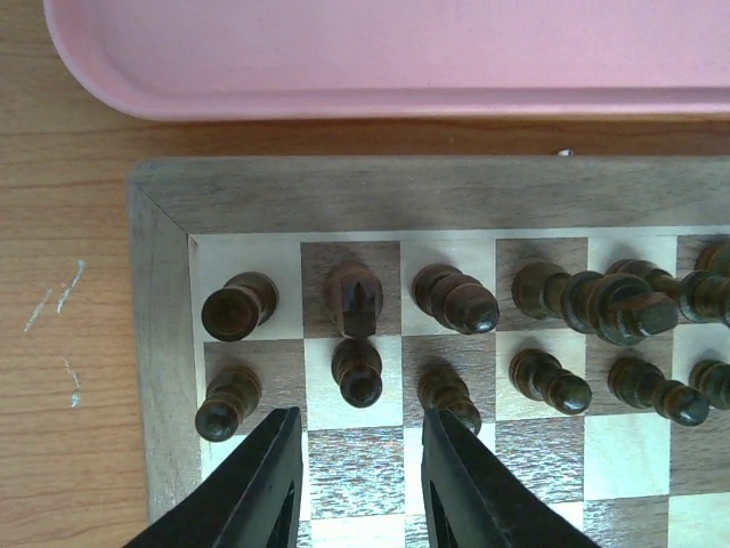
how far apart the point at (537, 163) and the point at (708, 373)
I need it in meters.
around 0.089 m

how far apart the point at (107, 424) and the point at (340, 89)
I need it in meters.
around 0.146 m

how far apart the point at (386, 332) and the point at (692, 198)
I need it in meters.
around 0.110 m

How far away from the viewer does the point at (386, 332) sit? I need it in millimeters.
around 140 mm

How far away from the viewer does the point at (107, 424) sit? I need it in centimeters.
around 16.1 cm

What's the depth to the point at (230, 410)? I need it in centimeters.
around 11.5 cm

